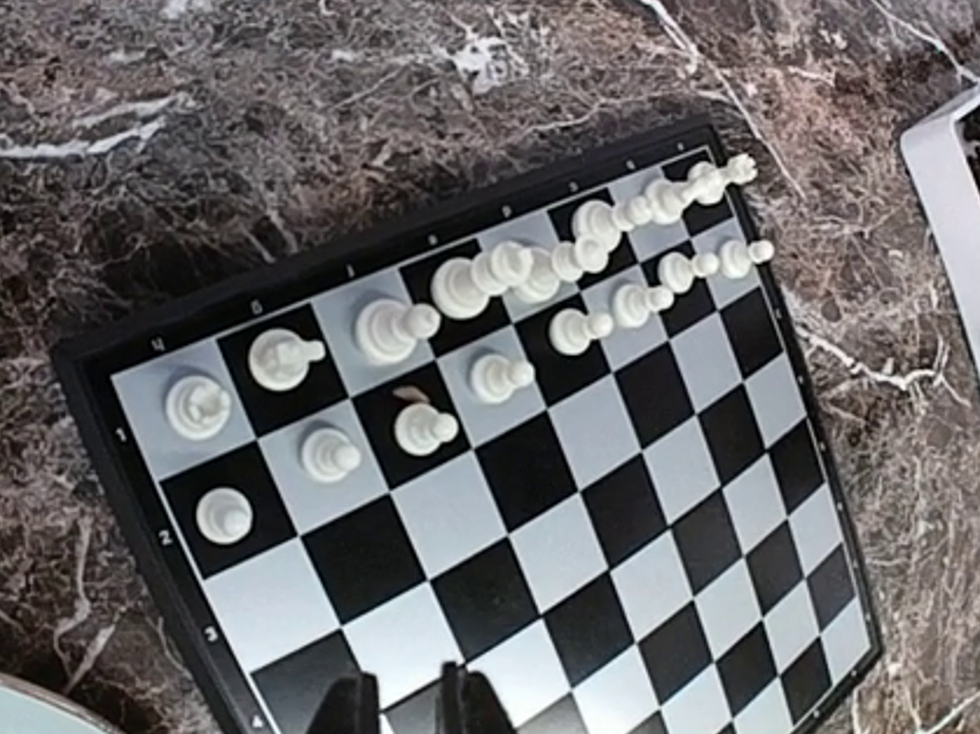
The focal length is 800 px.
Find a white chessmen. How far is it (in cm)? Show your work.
Position in the image: (284, 358)
Edges: (261, 334), (304, 377)
Apparent size = sqrt((304 - 261)**2 + (377 - 334)**2) = 61 px
Physical size ~ 1.7 cm
Distance from the camera = focal length * physical size / apparent size = 800 * 1.7 / 61 = 22.3 cm
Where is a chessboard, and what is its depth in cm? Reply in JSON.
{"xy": [501, 431], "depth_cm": 26.0}
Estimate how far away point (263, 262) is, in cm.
25.8
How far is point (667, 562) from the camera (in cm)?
27.7
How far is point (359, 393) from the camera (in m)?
0.244
